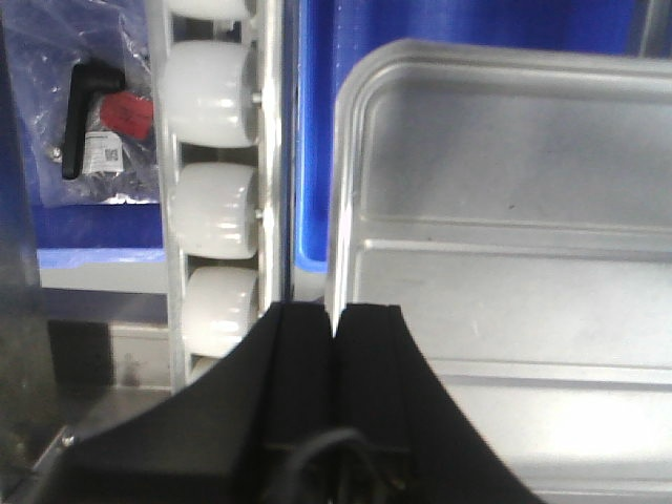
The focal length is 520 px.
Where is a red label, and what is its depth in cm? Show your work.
Pixel: (127, 112)
Edge pixels: (120, 132), (133, 95)
Apparent size = sqrt((133 - 120)^2 + (132 - 95)^2) = 39 px
Actual size: about 4.8 cm
Distance = focal length * actual size / apparent size = 520 * 4.8 / 39 = 64.0 cm
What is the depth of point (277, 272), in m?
0.176
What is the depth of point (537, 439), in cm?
17.1
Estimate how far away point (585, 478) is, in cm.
17.4
